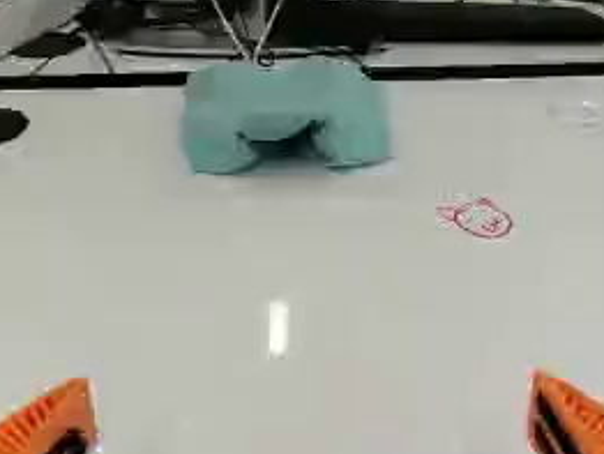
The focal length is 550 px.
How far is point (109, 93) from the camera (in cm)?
59.5
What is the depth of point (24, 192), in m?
0.44
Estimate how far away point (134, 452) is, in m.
0.26
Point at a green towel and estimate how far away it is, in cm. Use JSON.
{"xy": [321, 109], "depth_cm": 45.3}
